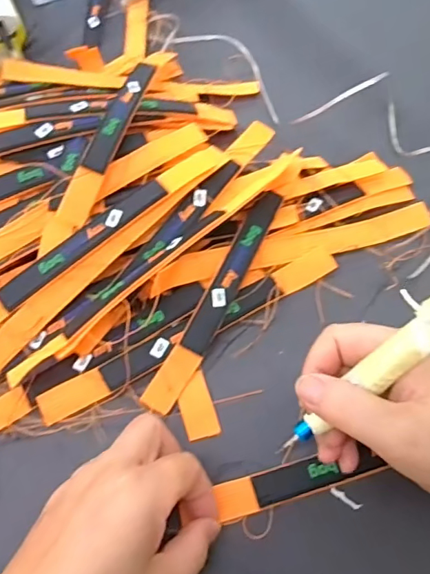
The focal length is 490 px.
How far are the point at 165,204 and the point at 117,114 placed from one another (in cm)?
9.2

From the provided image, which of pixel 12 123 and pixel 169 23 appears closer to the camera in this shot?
pixel 12 123

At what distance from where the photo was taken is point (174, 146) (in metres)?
0.39

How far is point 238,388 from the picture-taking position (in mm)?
322

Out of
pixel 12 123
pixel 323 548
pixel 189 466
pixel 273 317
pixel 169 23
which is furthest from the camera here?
pixel 169 23

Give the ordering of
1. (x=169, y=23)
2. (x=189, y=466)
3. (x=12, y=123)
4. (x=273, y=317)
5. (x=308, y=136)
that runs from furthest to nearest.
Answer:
(x=169, y=23) > (x=308, y=136) > (x=12, y=123) > (x=273, y=317) > (x=189, y=466)

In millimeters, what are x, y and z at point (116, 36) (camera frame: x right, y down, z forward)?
(-98, -249, 497)

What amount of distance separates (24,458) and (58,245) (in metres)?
0.14

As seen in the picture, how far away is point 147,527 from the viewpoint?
219 mm

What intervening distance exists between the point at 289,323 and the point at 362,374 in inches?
4.02

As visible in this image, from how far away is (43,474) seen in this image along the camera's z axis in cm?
29.4

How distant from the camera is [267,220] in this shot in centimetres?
36.4

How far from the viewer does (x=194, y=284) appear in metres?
0.35

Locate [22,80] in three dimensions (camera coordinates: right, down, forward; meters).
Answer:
(-0.164, -0.175, 0.422)

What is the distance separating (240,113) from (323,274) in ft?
0.58

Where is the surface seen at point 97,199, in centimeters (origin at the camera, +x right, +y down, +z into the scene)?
(-8.6, -6.3, 35.9)

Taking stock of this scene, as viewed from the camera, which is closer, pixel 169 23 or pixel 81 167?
pixel 81 167

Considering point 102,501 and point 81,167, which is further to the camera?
point 81,167

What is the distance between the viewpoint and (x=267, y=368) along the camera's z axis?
32.9cm

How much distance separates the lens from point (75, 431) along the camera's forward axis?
30.7 centimetres

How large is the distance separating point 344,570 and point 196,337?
0.543 ft

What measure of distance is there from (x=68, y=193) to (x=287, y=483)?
24.5 cm

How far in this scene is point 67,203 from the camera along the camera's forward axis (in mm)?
350
